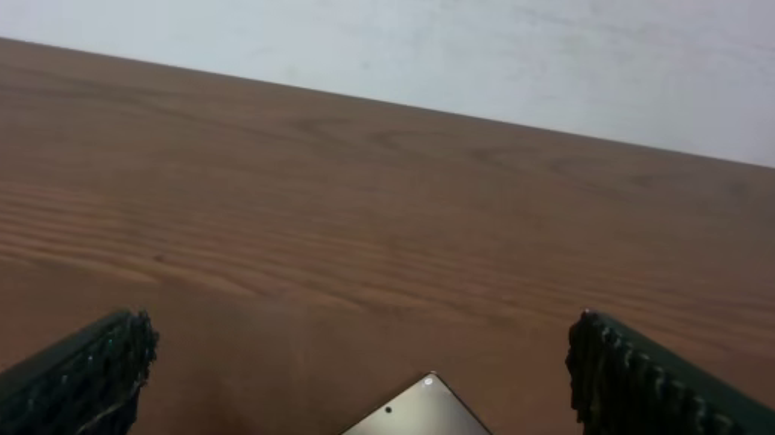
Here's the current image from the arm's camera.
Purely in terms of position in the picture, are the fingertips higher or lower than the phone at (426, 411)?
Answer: higher
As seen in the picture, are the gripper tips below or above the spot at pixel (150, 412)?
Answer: above
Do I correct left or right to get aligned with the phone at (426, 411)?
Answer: right
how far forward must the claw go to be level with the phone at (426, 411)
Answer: roughly 0.101 m
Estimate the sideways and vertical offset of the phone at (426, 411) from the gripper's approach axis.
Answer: 0.034 m right and 0.156 m down
